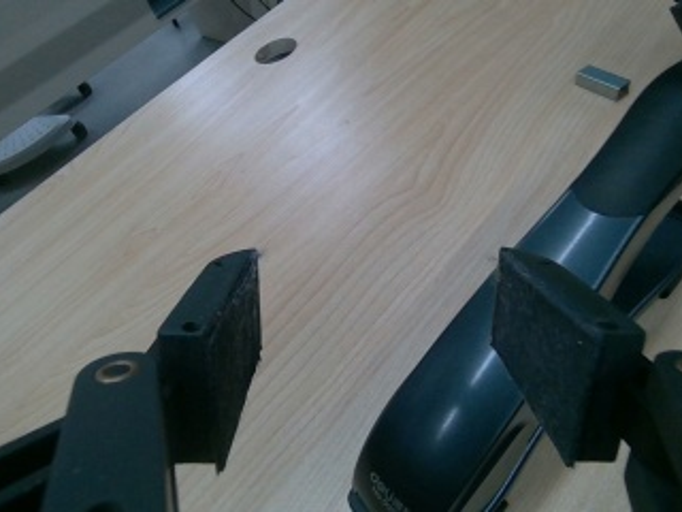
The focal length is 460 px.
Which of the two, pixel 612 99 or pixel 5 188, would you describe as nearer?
pixel 612 99

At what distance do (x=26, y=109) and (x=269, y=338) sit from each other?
1348 millimetres

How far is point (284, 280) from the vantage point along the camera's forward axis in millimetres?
309

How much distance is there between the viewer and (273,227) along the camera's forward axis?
0.342 metres

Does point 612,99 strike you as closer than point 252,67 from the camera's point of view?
Yes

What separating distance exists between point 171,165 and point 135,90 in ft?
5.579

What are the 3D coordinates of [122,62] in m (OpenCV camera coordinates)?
(-0.990, -0.875, 2.063)

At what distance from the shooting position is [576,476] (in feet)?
0.661

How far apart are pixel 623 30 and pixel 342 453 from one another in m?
0.383

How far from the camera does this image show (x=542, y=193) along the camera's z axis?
29.6 centimetres

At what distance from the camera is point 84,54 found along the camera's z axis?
1298 millimetres

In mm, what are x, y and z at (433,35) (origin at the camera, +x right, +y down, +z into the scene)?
(88, -210, 440)

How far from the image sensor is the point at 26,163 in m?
1.655

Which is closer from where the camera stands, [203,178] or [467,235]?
[467,235]

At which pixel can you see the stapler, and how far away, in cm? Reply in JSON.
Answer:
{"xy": [614, 201], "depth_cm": 16.5}

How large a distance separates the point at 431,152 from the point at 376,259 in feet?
0.333

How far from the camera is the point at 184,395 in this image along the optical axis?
72mm

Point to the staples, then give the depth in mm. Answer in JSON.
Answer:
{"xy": [602, 84], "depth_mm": 328}

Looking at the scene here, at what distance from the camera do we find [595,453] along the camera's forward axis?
7.3cm
